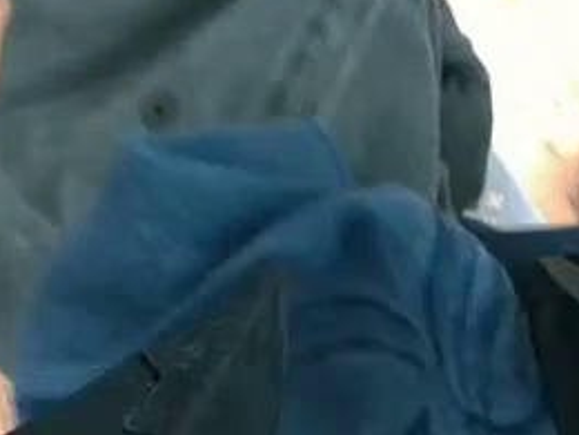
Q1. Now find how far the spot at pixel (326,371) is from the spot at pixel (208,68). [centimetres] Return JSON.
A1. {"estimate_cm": 7.4}

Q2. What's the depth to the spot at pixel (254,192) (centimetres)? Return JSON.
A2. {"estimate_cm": 13.6}

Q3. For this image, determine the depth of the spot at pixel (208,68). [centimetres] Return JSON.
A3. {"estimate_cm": 16.5}

